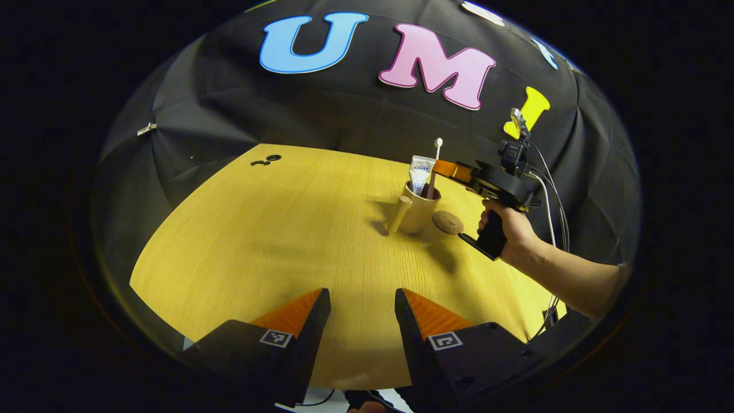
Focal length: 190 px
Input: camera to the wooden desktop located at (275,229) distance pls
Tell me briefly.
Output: Looks like 32.6cm.
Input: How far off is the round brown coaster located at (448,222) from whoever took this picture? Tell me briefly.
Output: 44.9cm or so.
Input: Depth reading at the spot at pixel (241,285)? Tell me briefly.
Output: Looks like 21.8cm.
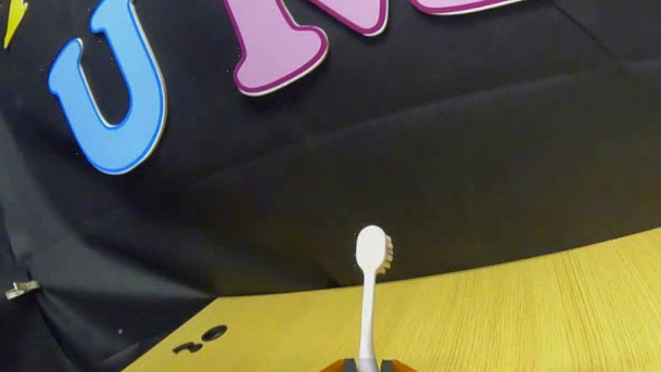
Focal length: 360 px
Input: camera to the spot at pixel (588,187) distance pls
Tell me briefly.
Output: Looks like 30.9cm.
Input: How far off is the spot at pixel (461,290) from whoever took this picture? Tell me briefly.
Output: 37.7cm or so.
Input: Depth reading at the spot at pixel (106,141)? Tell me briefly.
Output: Looks like 49.2cm.
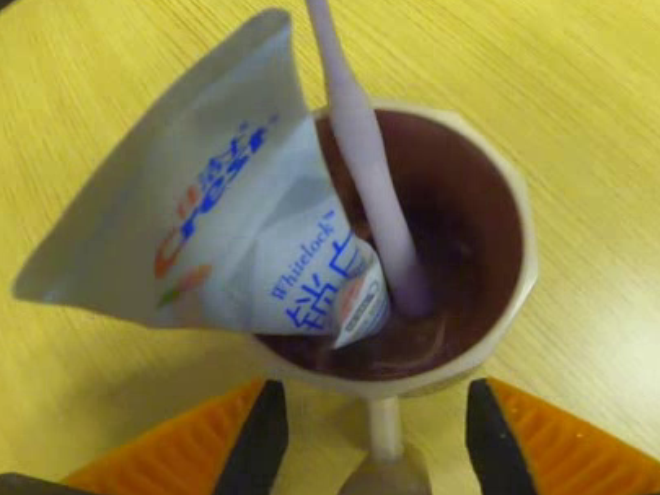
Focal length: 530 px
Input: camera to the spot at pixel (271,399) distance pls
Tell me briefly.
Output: Looks like 15.0cm.
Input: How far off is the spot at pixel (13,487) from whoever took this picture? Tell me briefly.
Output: 8.0cm or so.
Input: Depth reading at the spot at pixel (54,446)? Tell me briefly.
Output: Looks like 23.5cm.
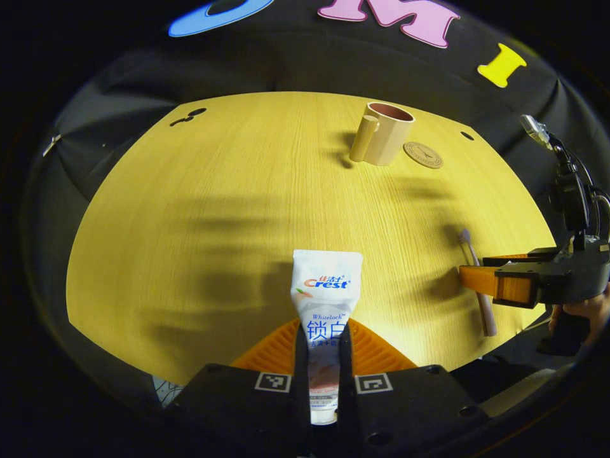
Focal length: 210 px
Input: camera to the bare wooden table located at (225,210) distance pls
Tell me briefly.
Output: Looks like 24.8cm.
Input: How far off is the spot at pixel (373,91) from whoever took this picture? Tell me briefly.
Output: 47.3cm or so.
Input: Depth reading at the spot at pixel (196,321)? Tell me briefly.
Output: Looks like 17.3cm.
